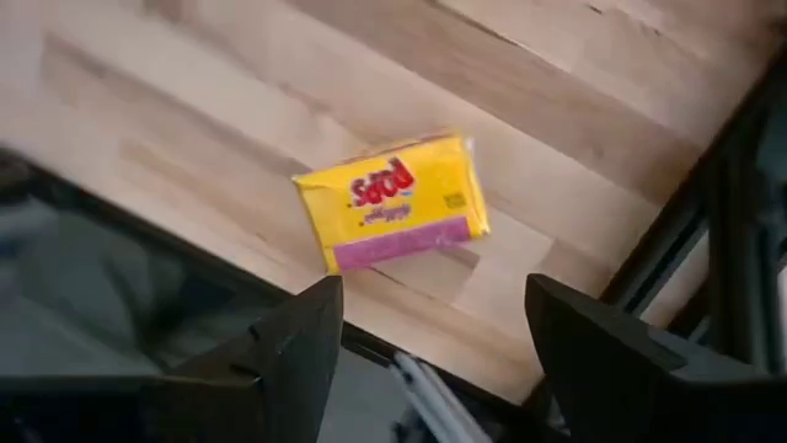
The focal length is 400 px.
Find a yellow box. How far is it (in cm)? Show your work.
Position in the image: (395, 203)
Endpoints: (314, 230), (474, 178)
Span in the image = sqrt((474 - 314)**2 + (230 - 178)**2) = 168 px
True span ~ 6.7 cm
Depth = focal length * true span / span in the image = 400 * 6.7 / 168 = 16.0 cm
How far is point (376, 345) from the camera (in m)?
0.32
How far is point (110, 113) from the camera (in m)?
0.28
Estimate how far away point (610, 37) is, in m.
0.24
